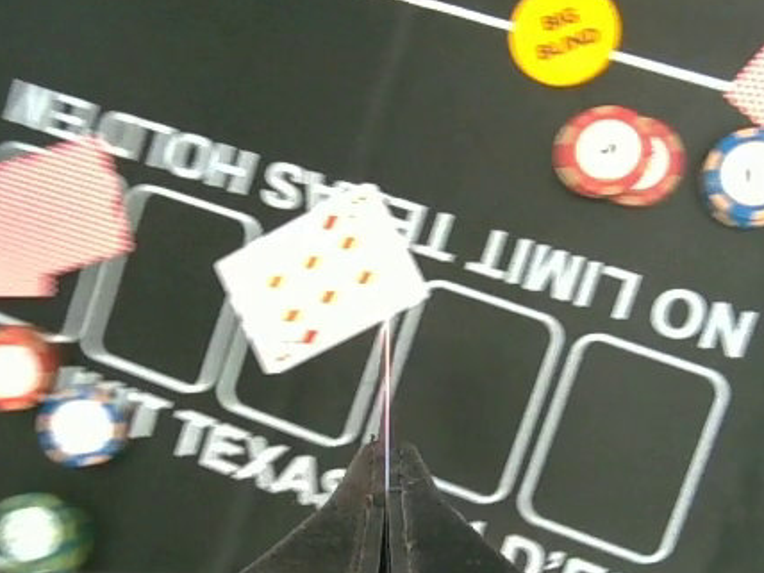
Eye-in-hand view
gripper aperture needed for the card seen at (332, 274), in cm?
About 6.5 cm.

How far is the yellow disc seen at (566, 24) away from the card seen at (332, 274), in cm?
About 16.2 cm.

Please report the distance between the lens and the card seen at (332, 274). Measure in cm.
About 34.7 cm.

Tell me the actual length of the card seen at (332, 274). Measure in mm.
About 91 mm.

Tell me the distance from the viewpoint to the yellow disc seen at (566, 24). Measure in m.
About 0.327 m.

